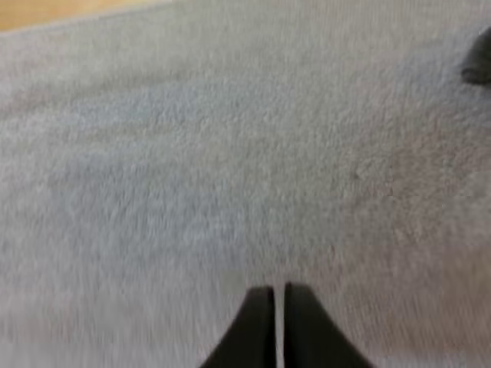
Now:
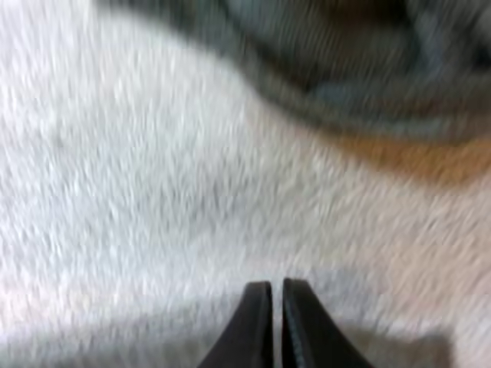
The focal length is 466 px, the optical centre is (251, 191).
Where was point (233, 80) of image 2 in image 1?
out of view
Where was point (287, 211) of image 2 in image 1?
out of view
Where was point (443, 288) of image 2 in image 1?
out of view
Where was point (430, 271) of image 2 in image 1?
out of view
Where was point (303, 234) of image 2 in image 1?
out of view
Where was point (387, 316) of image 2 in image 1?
out of view
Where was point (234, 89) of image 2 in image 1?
out of view
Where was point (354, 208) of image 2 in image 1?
out of view
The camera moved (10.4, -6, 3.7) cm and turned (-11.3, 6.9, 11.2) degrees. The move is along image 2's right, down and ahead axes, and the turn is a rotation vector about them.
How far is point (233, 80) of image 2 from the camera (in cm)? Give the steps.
Match in image 1: out of view, so can't triangulate
Depth by eye ~ 16.8 cm
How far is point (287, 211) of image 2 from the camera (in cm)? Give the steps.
Match in image 1: out of view, so can't triangulate
Depth by eye ~ 16.5 cm
